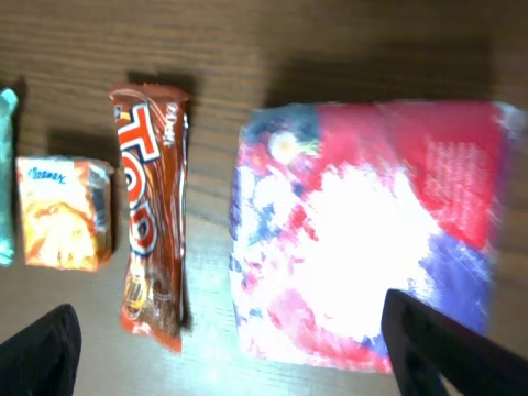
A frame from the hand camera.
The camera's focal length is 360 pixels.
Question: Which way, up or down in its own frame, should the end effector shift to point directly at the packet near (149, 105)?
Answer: up

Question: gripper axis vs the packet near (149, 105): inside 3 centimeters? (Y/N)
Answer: N

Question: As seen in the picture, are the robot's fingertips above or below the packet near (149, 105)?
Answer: below

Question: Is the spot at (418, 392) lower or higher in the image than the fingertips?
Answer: lower

